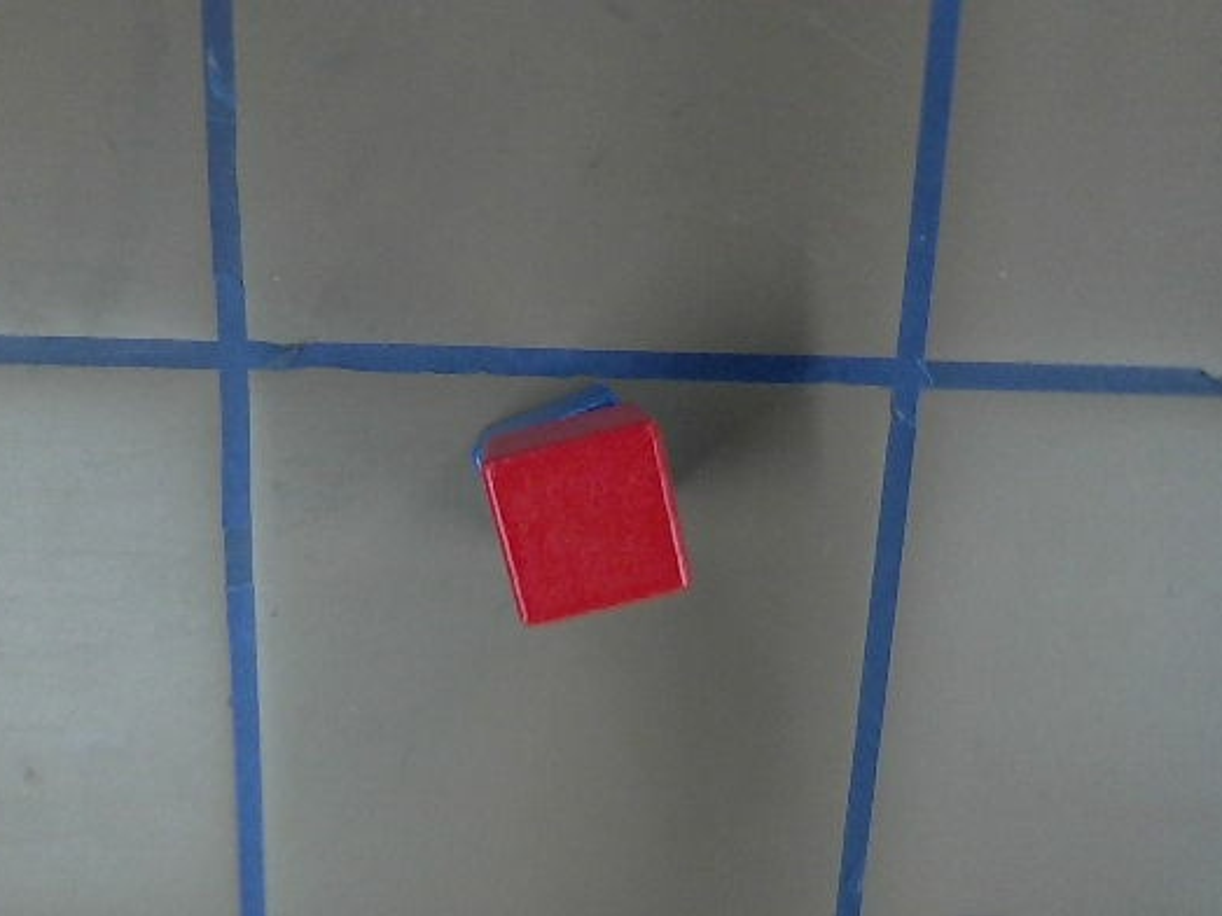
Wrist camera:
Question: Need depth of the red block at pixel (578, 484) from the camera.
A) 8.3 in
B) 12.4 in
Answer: B

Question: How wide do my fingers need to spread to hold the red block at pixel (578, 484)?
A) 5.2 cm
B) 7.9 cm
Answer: A

